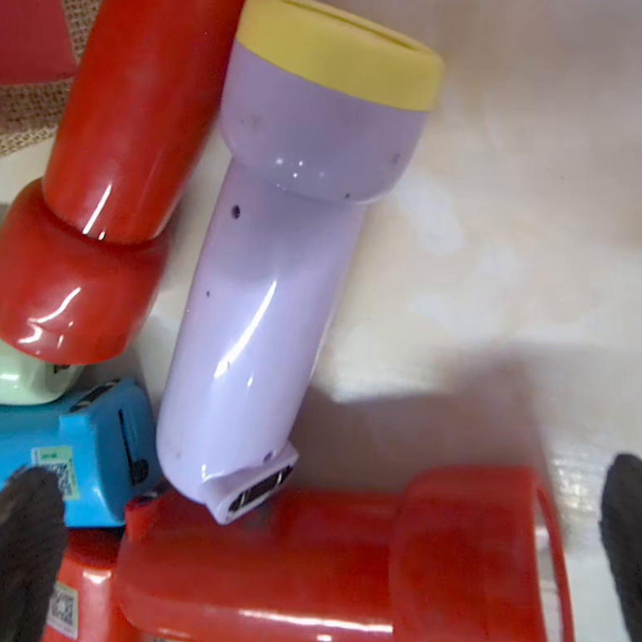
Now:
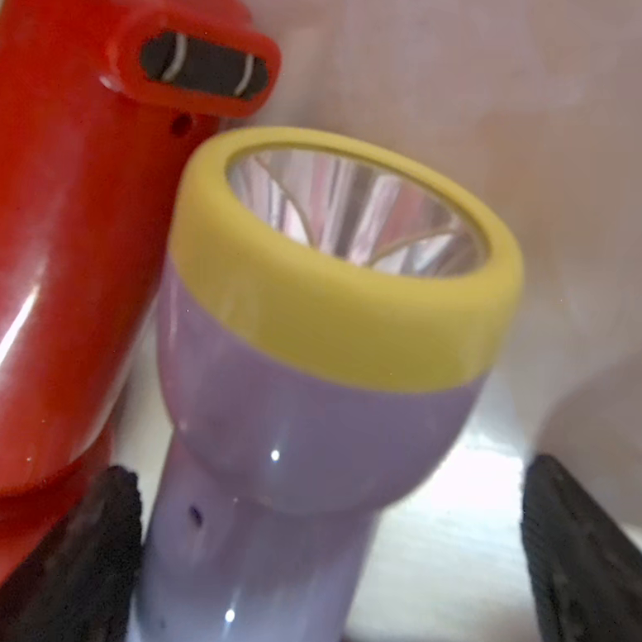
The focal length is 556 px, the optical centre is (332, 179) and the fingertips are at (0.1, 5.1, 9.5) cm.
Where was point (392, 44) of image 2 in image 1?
out of view
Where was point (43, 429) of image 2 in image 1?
[141, 194]
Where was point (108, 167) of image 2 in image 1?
[203, 3]
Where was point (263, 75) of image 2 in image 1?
out of view
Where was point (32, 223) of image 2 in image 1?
[153, 39]
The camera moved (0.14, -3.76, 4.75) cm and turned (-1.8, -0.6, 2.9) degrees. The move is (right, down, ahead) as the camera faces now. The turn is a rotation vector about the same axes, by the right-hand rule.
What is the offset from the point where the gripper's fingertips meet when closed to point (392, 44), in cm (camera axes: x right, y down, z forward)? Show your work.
Same point in image 1: out of view, so can't triangulate
Depth by eye ≈ 9.1 cm
Right of the camera = (x − centre x) × depth ÷ focal length = (392 − 332) × 9.1 ÷ 556 = 1.0 cm
Down from the camera = (y − centre y) × depth ÷ focal length = (44 − 179) × 9.1 ÷ 556 = -2.2 cm
From the fingertips = (right, down, depth) − fingertips = (1.0, -2.2, 9.1) − (0.1, 5.1, 9.5) = (0.9, -7.3, -0.4) cm
Between the fingers? no
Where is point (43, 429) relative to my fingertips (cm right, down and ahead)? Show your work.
Same point in image 1: (141, 194)
Lens distortion: small
Without the rotation = (141, 194) rotated by (1.8, 0.6, -2.9) degrees = (148, 186)
Parallax in y = 186 − 429 = -243 px
Pixels from centre = 186 − 179 = 7 px
Depth = (focal length × move down − pixels from centre × move ahead) ÷ parallax = (556 × (-3.76) − 7 × 4.75) ÷ (-243) = (-2090.56 − 33.25) ÷ (-243) = -2123.81 ÷ (-243) = 8.7 cm
Right of the camera ≈ -4.5 cm
Down from the camera ≈ 3.7 cm
From the fingertips = (right, down, depth) − fingertips = (-4.5, 3.7, 8.7) − (0.1, 5.1, 9.5) = (-4.6, -1.4, -0.8) cm
Between the fingers? maybe
